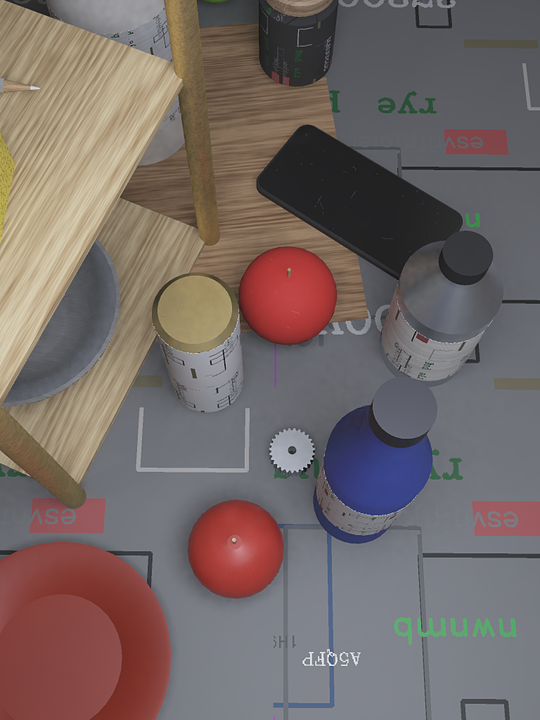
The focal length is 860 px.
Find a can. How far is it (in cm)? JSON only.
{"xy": [200, 340], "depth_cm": 51.2}
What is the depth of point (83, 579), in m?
0.585
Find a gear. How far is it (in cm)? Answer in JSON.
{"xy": [293, 444], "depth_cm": 61.4}
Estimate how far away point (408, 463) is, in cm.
44.5
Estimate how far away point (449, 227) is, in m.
0.680
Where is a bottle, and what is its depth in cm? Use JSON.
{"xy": [376, 462], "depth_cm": 44.0}
